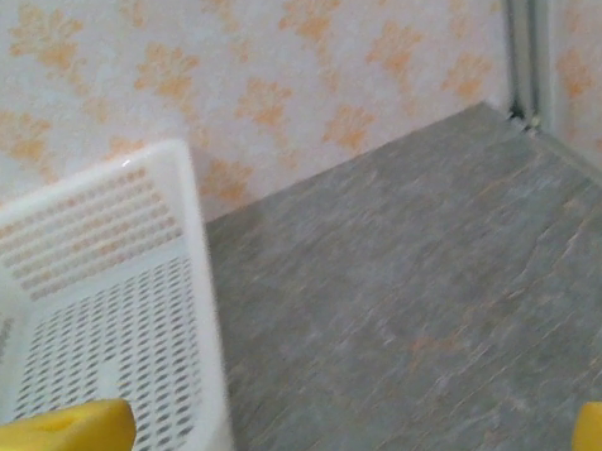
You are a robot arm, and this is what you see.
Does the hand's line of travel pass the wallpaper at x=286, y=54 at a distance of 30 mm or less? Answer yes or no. no
